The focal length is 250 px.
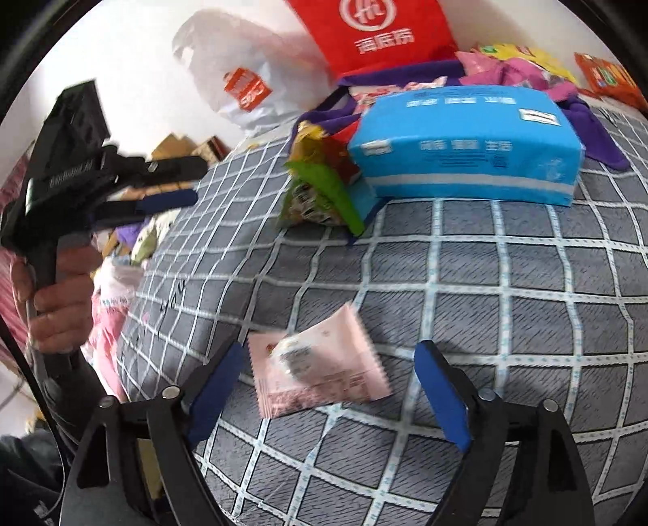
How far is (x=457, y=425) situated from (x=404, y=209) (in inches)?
5.79

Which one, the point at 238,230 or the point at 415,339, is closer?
the point at 415,339

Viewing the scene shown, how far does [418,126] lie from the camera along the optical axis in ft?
0.421

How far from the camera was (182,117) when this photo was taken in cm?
67.6

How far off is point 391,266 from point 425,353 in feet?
0.223

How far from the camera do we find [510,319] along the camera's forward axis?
0.099 m

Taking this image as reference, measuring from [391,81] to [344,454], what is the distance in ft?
1.516

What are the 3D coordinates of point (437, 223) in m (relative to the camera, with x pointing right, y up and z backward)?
(0.072, 0.034, -0.153)

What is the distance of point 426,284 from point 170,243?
393 millimetres

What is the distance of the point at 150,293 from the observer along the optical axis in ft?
1.005

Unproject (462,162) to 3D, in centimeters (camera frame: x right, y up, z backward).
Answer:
(8.2, 6.9, -12.7)

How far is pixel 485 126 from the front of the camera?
0.338 ft

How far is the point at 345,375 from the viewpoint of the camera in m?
0.117

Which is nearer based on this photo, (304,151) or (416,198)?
(416,198)

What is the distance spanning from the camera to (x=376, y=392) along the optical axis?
113 mm

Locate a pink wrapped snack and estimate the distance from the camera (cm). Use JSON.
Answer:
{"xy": [320, 370], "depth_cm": 12.0}

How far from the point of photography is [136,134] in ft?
2.609

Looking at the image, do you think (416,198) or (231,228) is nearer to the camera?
(416,198)
